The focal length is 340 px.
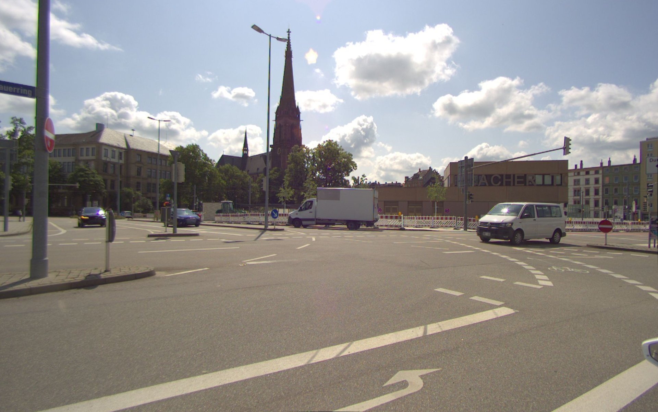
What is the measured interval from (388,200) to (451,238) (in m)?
27.8

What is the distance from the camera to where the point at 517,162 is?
1581 inches

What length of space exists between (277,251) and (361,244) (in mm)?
3751

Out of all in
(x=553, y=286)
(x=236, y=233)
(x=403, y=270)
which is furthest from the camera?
(x=236, y=233)

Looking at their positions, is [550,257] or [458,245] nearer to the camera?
[550,257]

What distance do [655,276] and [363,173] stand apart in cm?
3048

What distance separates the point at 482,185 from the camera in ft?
135

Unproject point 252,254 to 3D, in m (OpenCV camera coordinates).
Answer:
(-2.26, 1.25, 9.63)

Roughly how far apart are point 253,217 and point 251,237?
21723 millimetres

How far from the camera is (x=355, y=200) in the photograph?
24.9 metres

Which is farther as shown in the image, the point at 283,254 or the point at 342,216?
the point at 342,216

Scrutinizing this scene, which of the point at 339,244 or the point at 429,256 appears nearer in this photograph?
the point at 429,256

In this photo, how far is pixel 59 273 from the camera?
6.11 metres

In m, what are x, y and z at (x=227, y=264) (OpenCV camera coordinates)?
(-2.54, 1.30, 8.23)

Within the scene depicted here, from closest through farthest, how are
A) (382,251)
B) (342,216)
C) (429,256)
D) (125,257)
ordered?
1. (125,257)
2. (429,256)
3. (382,251)
4. (342,216)

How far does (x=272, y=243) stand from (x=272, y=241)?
0.68m

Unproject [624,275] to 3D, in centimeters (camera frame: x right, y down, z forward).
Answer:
(680, 150, 783)

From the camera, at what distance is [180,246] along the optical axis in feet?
35.9

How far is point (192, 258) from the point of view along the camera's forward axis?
871 centimetres

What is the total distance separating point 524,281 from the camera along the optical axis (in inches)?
276

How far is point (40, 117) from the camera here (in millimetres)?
5868

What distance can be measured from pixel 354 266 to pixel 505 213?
11.1 metres

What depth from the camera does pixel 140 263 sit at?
26.1 feet
